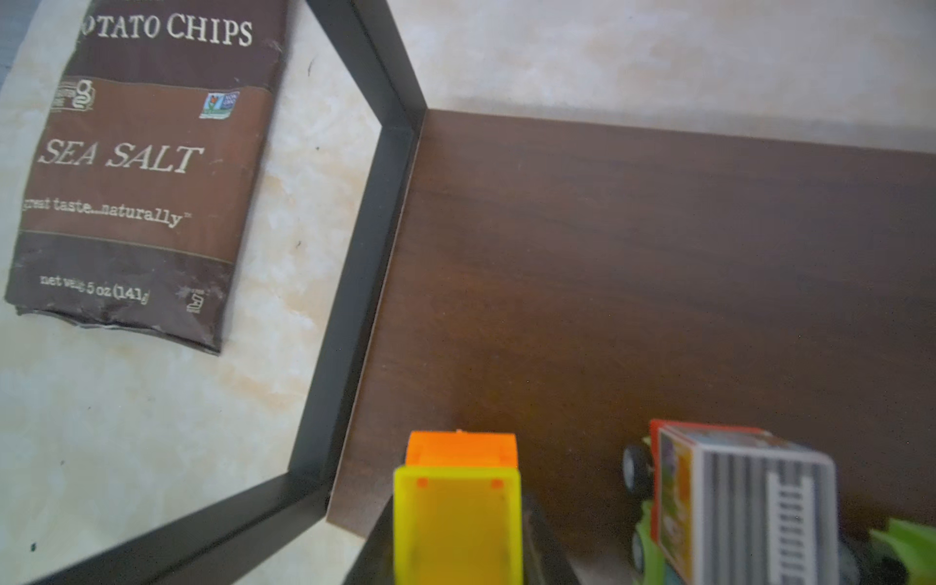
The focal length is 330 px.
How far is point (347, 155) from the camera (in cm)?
18.9
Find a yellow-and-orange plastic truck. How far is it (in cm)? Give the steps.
Position in the image: (459, 485)
Endpoints: (394, 508), (521, 507)
Apparent size = √((521 − 394)² + (508 − 507)²) = 127 px
Real size ≈ 2.8 cm
Depth = focal length × real size ÷ apparent size = 330 × 2.8 ÷ 127 = 7.3 cm
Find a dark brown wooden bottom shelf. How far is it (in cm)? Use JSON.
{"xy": [607, 254], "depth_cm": 12.1}
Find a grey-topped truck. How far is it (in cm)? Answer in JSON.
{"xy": [749, 500], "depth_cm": 7.1}
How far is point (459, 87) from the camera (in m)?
0.181
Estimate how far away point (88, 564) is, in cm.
6.9
